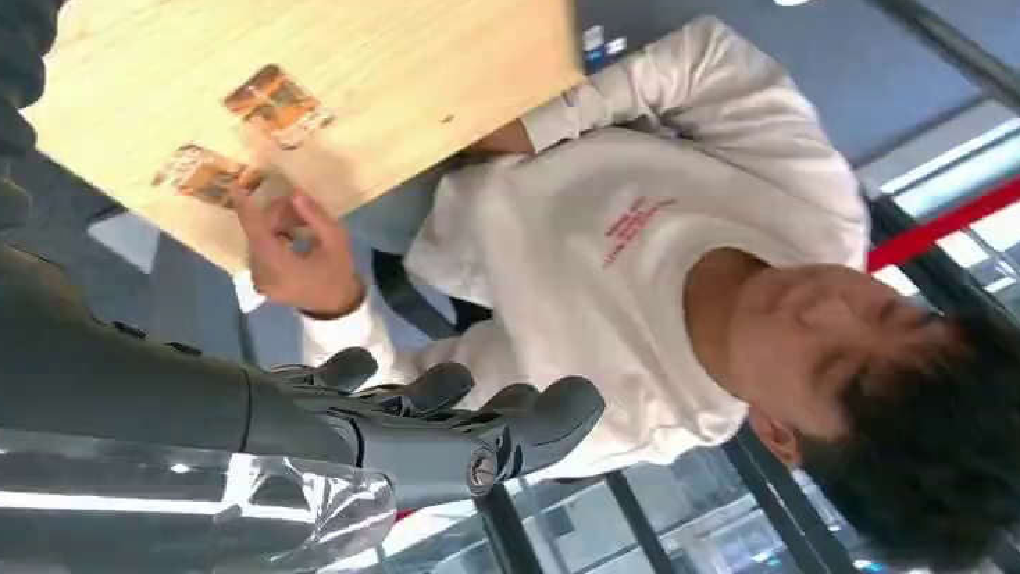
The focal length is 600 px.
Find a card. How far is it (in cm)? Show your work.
Location: (280, 111)
Opposite edges: (256, 131), (303, 87)
Size in the image = sqrt((303 - 256)^2 + (131 - 87)^2) = 64 px
Actual size: about 5.5 cm
Distance from the camera = focal length * actual size / size in the image = 600 * 5.5 / 64 = 51.6 cm
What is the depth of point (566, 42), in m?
0.57
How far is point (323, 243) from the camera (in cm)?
52.1
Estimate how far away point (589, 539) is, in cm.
301.9
